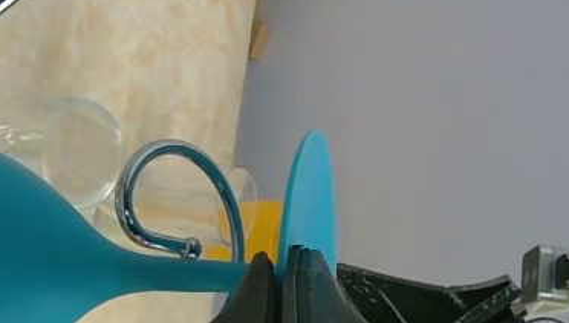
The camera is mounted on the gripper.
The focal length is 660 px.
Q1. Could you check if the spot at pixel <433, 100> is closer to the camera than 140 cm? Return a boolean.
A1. True

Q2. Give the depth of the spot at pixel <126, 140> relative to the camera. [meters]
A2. 0.649 m

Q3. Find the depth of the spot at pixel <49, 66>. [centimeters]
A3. 55.6 cm

